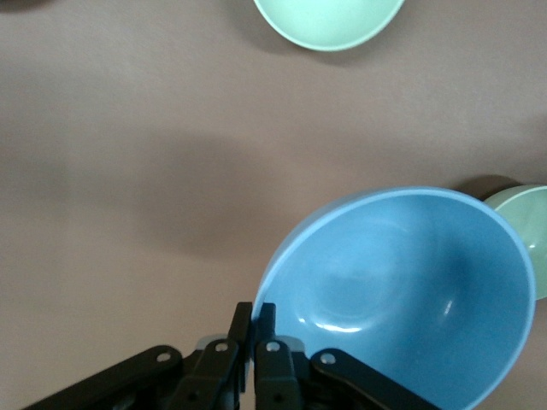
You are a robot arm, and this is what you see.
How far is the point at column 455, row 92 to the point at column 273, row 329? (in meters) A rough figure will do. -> approx. 0.33 meters
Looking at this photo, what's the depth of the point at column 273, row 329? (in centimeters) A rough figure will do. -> approx. 14 centimeters
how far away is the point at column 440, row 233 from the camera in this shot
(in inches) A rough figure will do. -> approx. 7 inches
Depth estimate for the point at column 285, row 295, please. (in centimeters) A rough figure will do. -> approx. 18 centimeters
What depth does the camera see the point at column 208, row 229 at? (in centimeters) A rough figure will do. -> approx. 38 centimeters
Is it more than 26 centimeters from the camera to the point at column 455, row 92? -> yes
